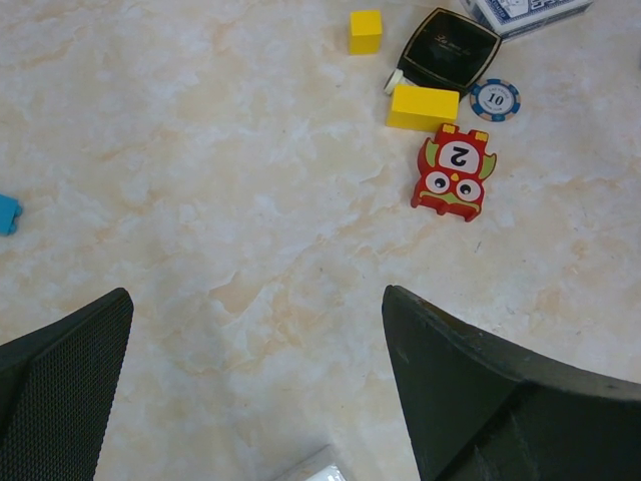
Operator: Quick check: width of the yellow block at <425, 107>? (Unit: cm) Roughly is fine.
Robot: It measures about 3 centimetres.
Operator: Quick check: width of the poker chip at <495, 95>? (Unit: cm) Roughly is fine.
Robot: It measures about 4 centimetres.
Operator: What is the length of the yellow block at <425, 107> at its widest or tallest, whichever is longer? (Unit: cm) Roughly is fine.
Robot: I'd guess 5 centimetres.
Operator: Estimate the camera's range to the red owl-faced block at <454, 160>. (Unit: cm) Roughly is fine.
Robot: I'd say 33 centimetres.
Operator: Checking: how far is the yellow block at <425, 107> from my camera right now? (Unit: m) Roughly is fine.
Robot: It's roughly 0.34 metres from the lens.
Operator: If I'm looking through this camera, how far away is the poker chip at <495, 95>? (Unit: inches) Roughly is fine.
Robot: Somewhere near 14 inches.
